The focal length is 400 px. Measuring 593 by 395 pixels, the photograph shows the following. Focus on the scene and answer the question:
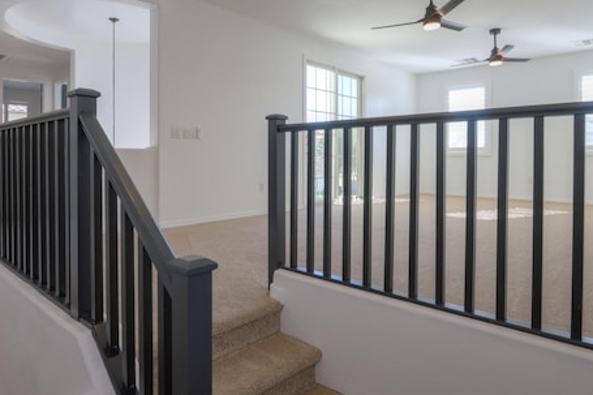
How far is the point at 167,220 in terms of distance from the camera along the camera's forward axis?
4.45 meters

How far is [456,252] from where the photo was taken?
3.43m

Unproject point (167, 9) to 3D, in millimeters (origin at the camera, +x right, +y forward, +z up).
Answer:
(-1400, 4178, 2036)

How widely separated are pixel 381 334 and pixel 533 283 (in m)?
0.73

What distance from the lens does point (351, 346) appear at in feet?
7.01

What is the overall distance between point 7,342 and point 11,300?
275 millimetres

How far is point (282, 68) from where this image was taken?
18.5 ft

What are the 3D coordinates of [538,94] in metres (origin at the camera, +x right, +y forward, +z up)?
(4.44, 7.40, 1.90)

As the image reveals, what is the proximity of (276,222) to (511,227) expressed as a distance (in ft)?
11.0

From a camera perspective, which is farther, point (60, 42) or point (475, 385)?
point (60, 42)

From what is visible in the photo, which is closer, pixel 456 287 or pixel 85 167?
pixel 85 167

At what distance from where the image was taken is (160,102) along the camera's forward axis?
4236 millimetres

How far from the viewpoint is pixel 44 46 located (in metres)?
5.29

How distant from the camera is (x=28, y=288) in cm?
206

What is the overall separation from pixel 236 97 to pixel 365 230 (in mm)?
3465

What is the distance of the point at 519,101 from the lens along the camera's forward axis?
7.57 metres

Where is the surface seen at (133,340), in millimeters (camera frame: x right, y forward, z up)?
(-560, 1397, -487)

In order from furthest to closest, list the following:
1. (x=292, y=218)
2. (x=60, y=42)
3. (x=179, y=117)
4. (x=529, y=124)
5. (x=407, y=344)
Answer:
1. (x=529, y=124)
2. (x=60, y=42)
3. (x=179, y=117)
4. (x=292, y=218)
5. (x=407, y=344)

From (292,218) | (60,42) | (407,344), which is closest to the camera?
(407,344)

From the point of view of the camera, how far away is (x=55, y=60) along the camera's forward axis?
6.84 m

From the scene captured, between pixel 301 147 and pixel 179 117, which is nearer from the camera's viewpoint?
pixel 179 117

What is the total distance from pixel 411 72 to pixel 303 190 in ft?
14.3

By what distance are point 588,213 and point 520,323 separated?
219 inches
